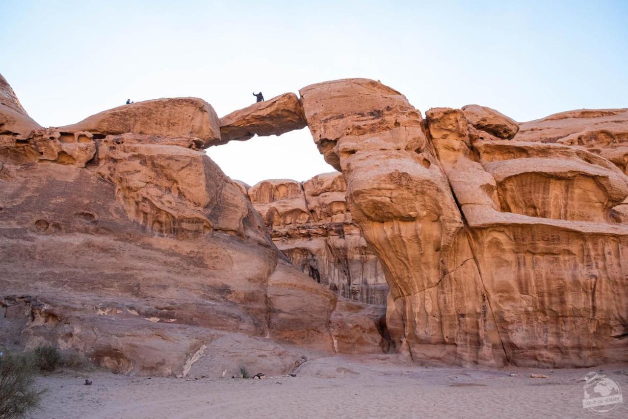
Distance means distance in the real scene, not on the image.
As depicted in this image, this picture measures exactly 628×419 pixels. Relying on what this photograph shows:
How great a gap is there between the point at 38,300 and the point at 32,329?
31.0 inches

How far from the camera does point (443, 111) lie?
16734mm

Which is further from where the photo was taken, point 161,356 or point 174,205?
point 174,205

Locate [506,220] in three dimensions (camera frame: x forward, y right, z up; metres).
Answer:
(14.17, 5.15, -0.30)

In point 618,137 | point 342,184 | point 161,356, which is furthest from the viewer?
point 342,184

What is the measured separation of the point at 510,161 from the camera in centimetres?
1616

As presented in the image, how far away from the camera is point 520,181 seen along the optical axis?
15648 mm

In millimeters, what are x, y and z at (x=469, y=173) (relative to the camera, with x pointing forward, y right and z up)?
(15914, 4673, 1093)

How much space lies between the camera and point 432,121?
55.7 feet

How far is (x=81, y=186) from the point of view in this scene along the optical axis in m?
15.9

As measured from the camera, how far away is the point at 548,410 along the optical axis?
7.75 m

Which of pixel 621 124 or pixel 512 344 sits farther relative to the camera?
pixel 621 124

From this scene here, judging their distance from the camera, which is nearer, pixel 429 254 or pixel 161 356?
pixel 161 356

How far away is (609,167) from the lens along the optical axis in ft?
53.1

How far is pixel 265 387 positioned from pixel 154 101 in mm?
12445

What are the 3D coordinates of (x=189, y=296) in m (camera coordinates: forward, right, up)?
(14.26, -3.35, -2.35)

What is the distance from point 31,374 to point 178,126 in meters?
12.3

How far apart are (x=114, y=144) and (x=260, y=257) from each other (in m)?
5.91

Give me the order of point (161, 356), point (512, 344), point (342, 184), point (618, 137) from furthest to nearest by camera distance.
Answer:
point (342, 184) > point (618, 137) > point (512, 344) > point (161, 356)

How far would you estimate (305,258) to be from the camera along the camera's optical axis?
31938 mm

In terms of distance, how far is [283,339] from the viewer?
15.5 metres

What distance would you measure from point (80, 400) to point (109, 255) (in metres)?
6.62

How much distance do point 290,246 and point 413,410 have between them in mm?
24498
